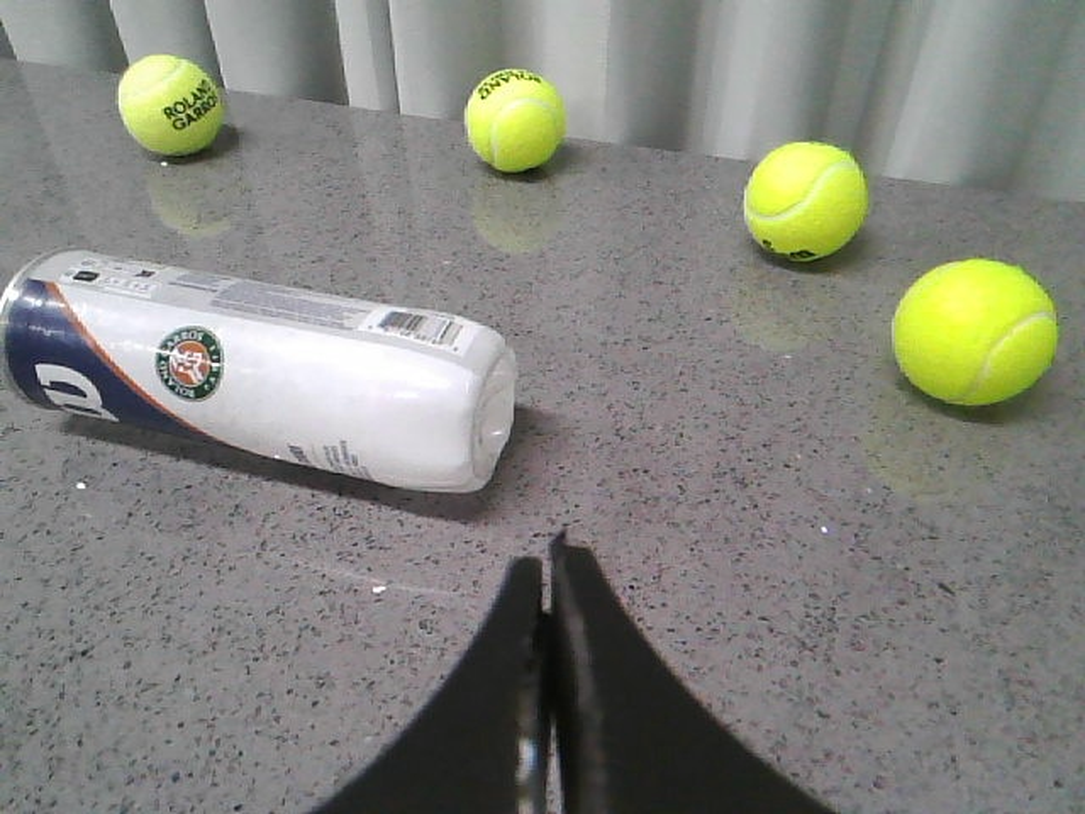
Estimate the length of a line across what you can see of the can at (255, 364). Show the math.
True size ≈ 6.7 cm
Edge pixels: (241, 447), (269, 285)
Apparent size = √((269 - 241)² + (447 - 285)²) = 164 px
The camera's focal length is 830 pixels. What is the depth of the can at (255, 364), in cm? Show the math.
Depth = focal length × true size / apparent size = 830 × 6.7 / 164 = 33.9 cm
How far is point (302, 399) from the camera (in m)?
0.32
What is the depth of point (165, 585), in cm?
31.8
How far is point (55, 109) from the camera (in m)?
0.68
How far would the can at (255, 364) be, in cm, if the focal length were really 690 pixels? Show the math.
Depth = focal length × true size / apparent size = 690 × 6.7 / 164 = 28.2 cm
